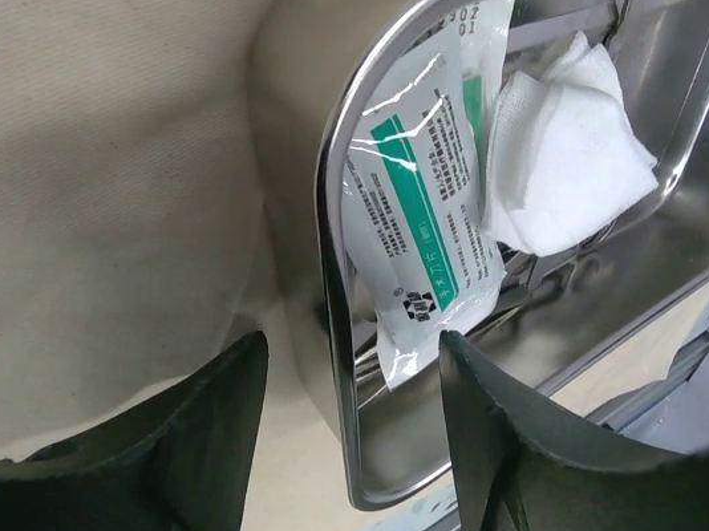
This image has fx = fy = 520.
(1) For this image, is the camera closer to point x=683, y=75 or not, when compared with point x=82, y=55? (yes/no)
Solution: no
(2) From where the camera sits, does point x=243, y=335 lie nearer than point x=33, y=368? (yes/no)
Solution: no
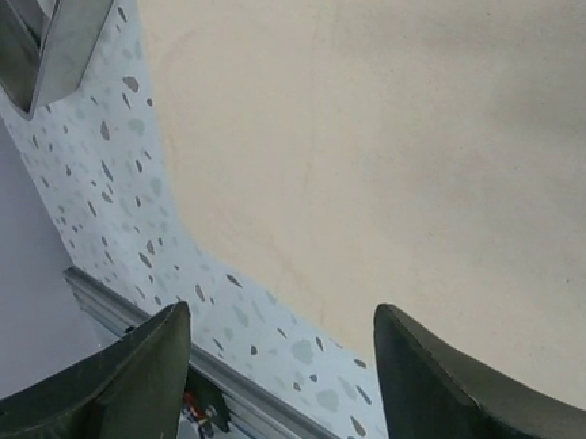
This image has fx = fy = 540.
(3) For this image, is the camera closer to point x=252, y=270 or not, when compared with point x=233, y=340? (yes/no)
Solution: yes
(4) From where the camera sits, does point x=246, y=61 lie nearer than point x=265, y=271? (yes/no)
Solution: yes
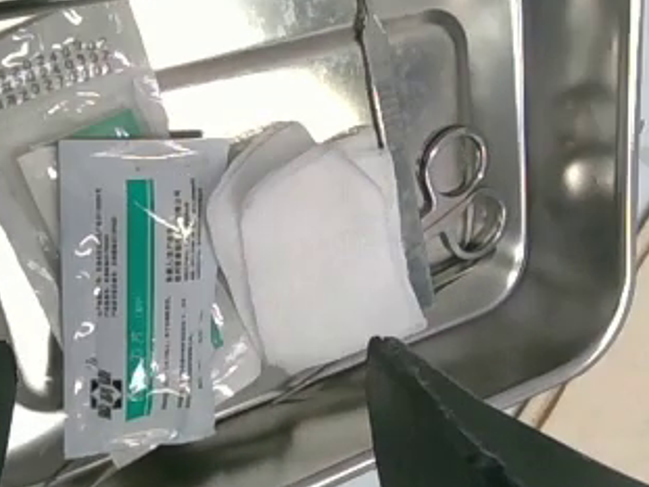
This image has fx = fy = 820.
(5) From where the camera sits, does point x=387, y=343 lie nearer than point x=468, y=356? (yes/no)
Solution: yes
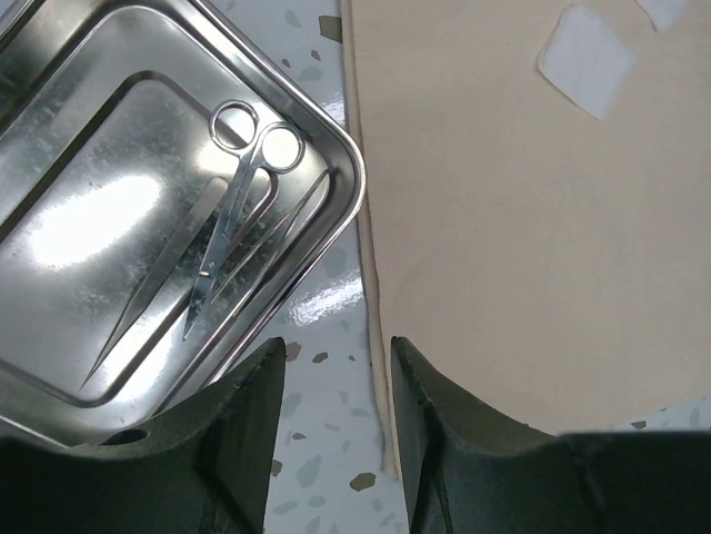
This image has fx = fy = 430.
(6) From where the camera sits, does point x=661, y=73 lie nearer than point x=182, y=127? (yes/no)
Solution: no
